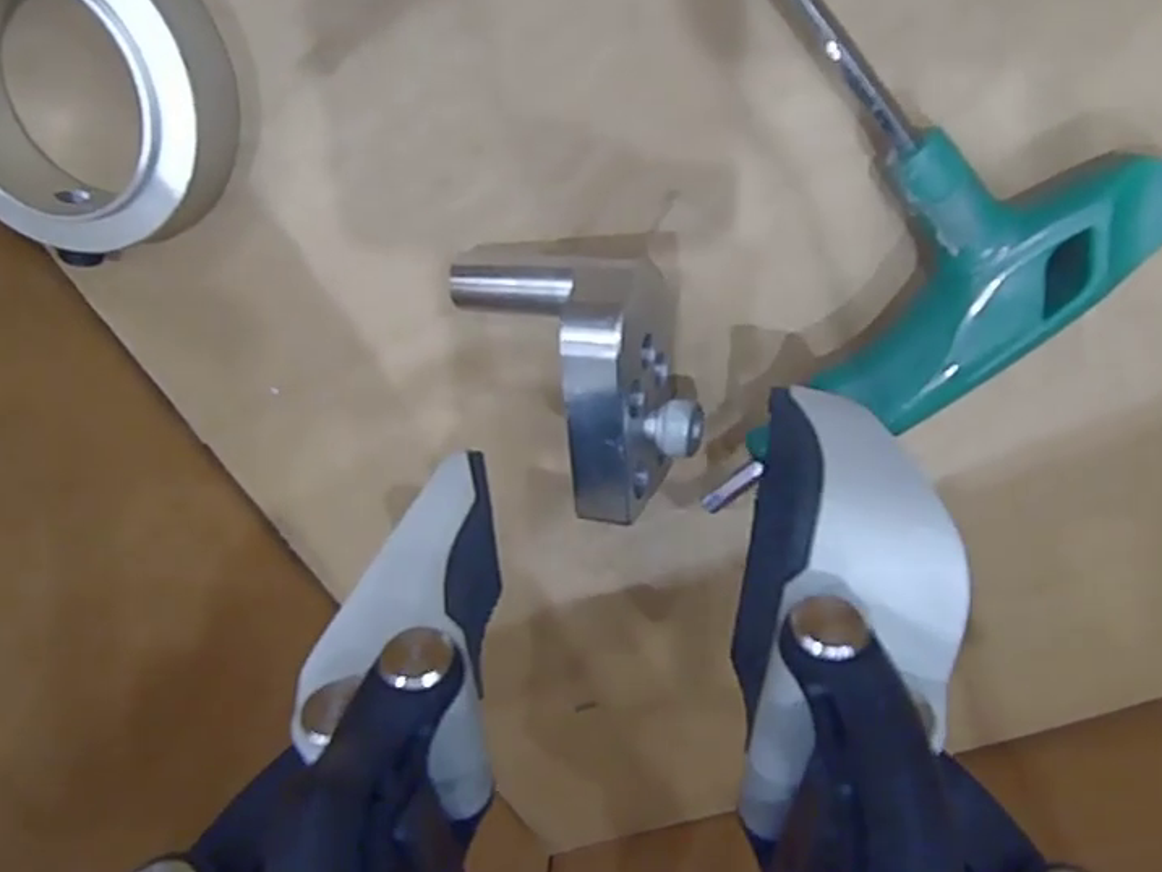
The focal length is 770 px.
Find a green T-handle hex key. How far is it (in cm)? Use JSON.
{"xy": [1023, 263], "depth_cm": 11.5}
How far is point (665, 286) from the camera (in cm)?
13.4
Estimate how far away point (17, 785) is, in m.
0.103
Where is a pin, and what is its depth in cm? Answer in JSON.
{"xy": [615, 376], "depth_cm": 11.8}
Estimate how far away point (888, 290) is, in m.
0.134
